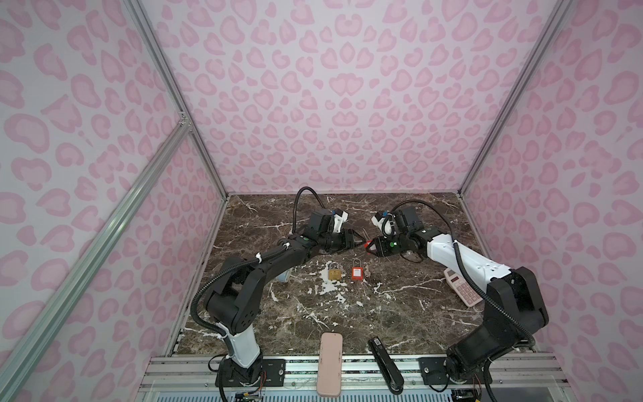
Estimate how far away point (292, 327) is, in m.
0.84
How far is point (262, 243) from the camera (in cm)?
105.0
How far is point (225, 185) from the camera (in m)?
1.24
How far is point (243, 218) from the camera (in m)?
1.14
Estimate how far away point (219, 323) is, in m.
0.52
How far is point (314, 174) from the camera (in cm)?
119.0
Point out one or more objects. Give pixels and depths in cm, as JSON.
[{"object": "brass padlock", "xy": [334, 272], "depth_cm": 94.6}, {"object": "red padlock", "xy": [357, 272], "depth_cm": 94.1}, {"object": "blue grey stapler", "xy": [281, 278], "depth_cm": 92.1}, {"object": "aluminium front rail", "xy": [518, 375], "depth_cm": 74.6}, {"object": "pink rectangular case", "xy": [330, 370], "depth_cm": 73.1}, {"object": "black stapler", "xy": [394, 375], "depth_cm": 69.9}]
